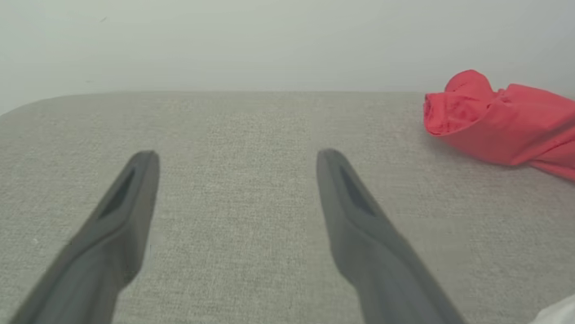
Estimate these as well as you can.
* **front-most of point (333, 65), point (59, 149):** Point (59, 149)
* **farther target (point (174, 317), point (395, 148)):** Point (395, 148)
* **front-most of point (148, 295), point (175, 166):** Point (148, 295)
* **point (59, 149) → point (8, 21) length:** 42.9 centimetres
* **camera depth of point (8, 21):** 61.7 centimetres
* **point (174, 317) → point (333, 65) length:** 50.3 centimetres
